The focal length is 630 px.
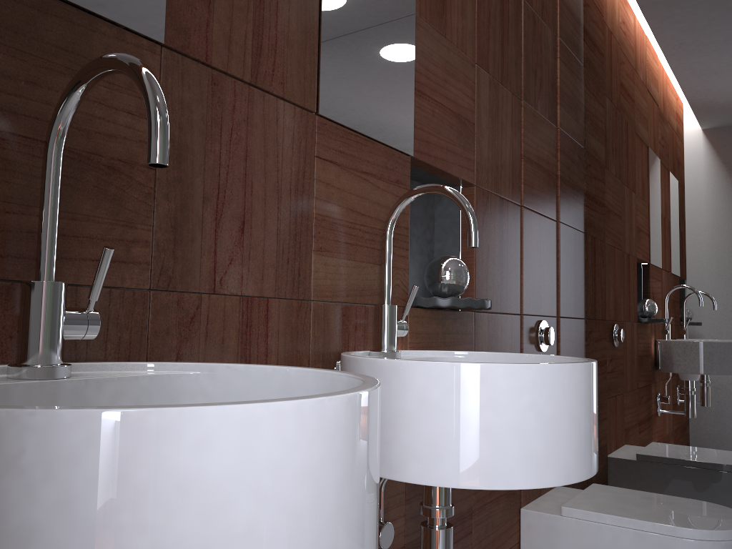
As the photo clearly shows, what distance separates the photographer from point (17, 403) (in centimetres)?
58

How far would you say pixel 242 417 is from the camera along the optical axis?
372 millimetres

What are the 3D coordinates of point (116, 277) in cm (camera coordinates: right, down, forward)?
(-30, 0, 76)

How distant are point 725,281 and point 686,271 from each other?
121 millimetres

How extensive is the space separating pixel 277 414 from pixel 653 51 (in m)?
2.34

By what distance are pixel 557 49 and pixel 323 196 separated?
1438mm

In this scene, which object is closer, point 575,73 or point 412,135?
point 412,135

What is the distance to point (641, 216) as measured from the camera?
7.36ft

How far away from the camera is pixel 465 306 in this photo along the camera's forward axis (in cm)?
134

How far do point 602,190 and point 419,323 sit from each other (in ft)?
4.28

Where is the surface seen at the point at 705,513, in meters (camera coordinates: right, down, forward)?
(0.90, 0.63, 1.68)

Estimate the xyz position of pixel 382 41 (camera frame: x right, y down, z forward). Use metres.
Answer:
(0.03, -0.46, 1.25)

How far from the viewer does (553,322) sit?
6.73 feet

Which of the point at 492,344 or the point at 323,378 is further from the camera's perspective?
the point at 492,344

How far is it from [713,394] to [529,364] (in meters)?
1.55

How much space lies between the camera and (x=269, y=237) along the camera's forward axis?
98 centimetres

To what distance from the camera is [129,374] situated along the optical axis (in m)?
0.69

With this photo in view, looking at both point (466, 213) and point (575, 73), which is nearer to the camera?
point (466, 213)

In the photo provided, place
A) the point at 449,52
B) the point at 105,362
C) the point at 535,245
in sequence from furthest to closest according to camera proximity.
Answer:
the point at 535,245
the point at 449,52
the point at 105,362

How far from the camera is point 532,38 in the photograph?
6.42 feet

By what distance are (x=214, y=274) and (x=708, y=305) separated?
1.82 metres

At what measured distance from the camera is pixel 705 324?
2.10 m

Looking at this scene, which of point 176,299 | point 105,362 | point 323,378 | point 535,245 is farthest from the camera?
point 535,245
